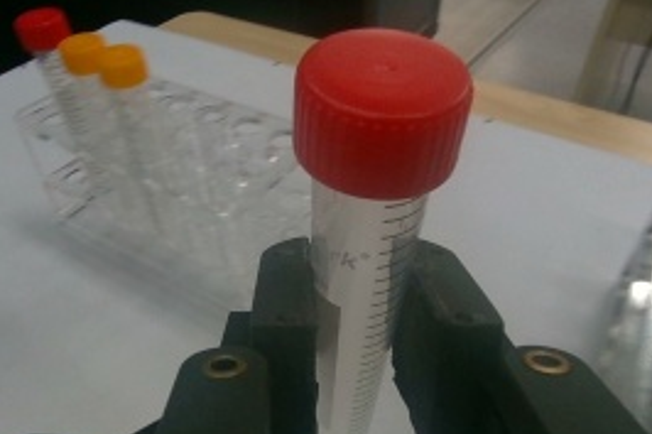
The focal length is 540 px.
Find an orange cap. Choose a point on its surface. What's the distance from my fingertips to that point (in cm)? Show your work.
Where the fingertips would meet: pixel (357, 320), depth ≈ 11.2 cm
Orange cap: pixel (123, 62), depth ≈ 22.2 cm
Forward = object depth − fingertip depth = 22.2 − 11.2 = 11.0 cm
Right of the fingertips ≈ -8.9 cm
Down from the fingertips ≈ -10.1 cm
Straight-line distance = √(forward² + right² + down²) = √(11.0² + (-8.9)² + (-10.1)²) = 17.4 cm
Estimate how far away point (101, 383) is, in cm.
25.8
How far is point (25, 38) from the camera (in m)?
0.24
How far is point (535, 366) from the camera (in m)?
0.07
